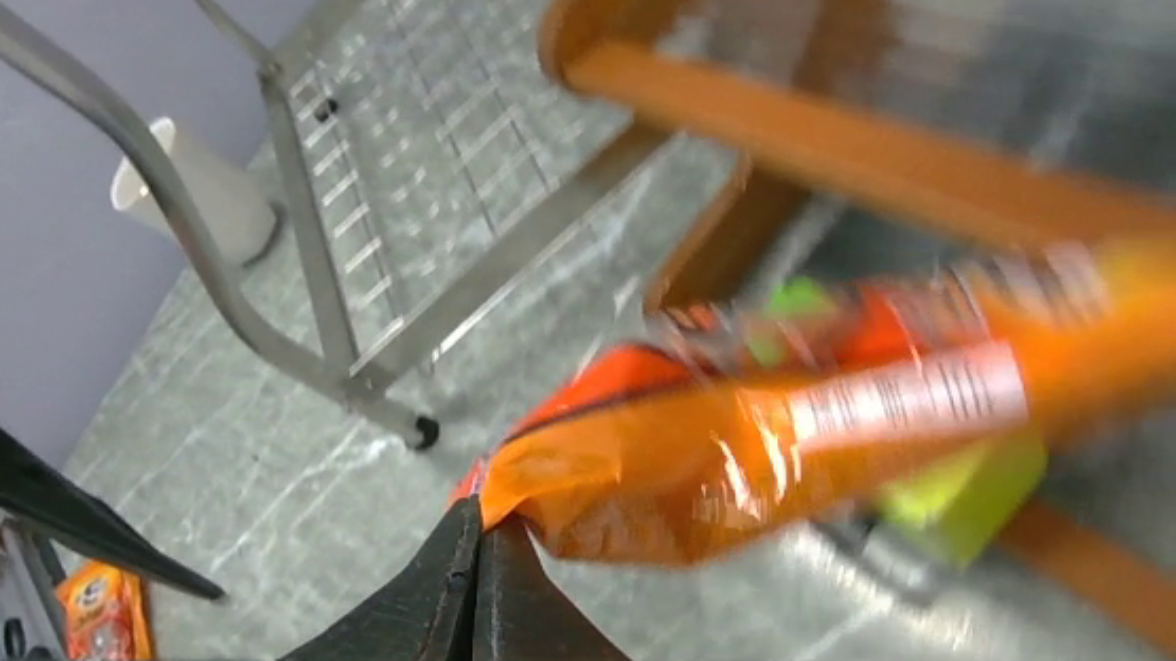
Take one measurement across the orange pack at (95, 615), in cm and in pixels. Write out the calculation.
True size ≈ 6.2 cm
Endpoints: (65, 620), (145, 608)
Size in the image = √((145 - 65)² + (620 - 608)²) = 81 px
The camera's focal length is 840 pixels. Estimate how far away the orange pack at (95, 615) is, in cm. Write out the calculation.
Distance from the camera = focal length · true size / size in the image = 840 · 6.2 / 81 = 64.3 cm
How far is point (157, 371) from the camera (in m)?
0.759
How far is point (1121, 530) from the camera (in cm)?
28.3
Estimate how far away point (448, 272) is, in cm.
55.9
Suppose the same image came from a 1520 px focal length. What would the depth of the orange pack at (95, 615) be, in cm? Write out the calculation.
Distance from the camera = focal length · true size / size in the image = 1520 · 6.2 / 81 = 116.3 cm
